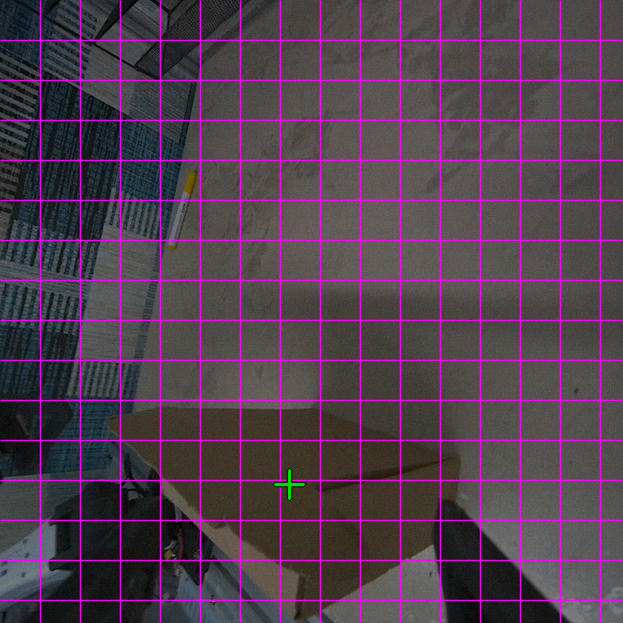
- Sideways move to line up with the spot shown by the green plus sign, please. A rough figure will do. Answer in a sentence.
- That's 2 millimetres to the left.
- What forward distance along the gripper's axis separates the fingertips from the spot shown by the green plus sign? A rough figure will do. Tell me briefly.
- Close to 63 millimetres.
